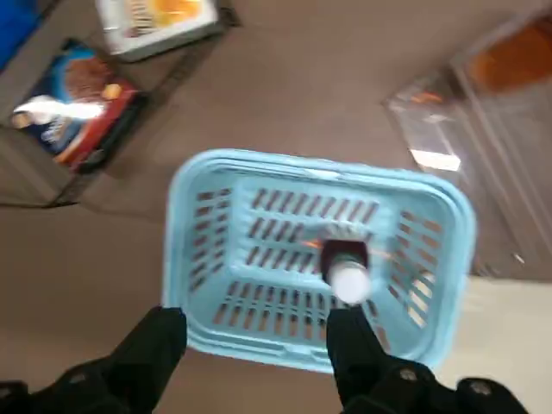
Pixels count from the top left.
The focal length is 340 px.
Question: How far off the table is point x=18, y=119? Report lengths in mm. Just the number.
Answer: 58

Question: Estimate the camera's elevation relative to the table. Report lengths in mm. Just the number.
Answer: 526

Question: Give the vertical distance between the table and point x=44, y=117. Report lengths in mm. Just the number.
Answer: 59

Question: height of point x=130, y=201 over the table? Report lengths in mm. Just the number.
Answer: 0

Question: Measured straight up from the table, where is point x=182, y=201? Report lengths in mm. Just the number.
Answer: 177

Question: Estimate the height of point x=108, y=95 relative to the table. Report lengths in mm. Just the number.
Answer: 61

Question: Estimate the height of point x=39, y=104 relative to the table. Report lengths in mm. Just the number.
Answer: 58

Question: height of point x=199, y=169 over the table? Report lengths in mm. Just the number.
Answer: 179

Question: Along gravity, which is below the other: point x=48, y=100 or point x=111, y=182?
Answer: point x=111, y=182

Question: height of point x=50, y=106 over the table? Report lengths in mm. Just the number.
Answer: 59

